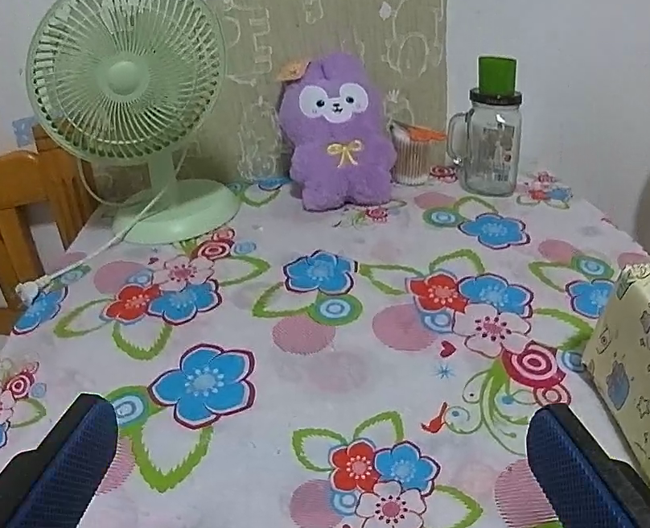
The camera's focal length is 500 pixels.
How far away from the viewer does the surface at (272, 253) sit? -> That's 21.4 inches.
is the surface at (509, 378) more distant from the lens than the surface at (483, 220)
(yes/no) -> no
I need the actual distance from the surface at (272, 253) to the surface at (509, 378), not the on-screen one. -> Straight line: 11.5 inches.
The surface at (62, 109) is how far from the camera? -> That's 17.8 inches.
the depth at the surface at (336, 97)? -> 24.7 inches.
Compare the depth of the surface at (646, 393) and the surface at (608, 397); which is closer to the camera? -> The surface at (646, 393), it seems.
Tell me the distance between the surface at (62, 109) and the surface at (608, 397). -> Close to 22.3 inches.
